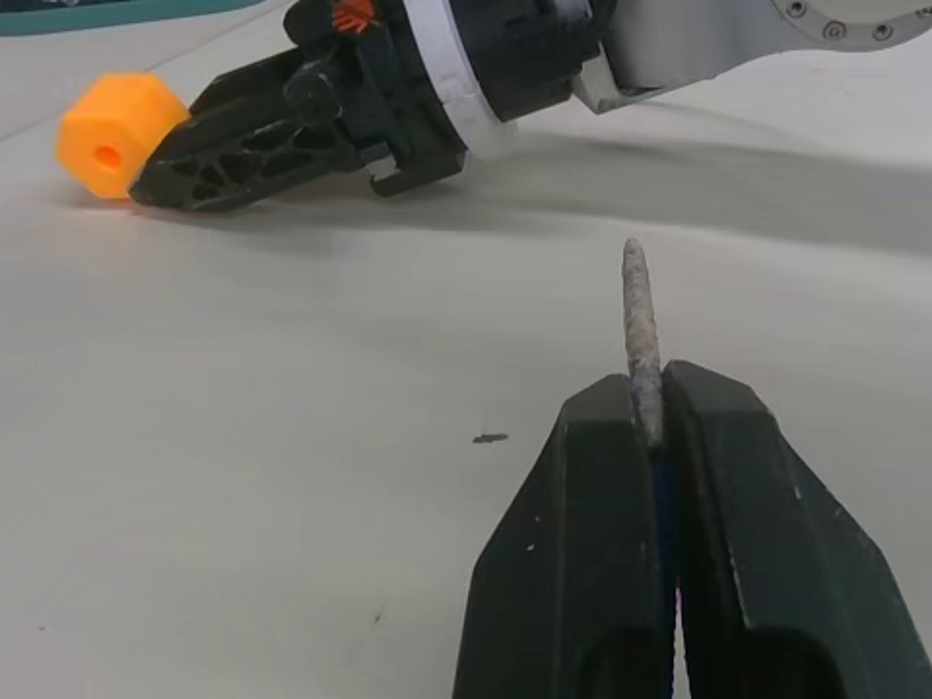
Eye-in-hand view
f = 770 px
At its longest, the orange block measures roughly 39 mm.
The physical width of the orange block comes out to 28 mm.
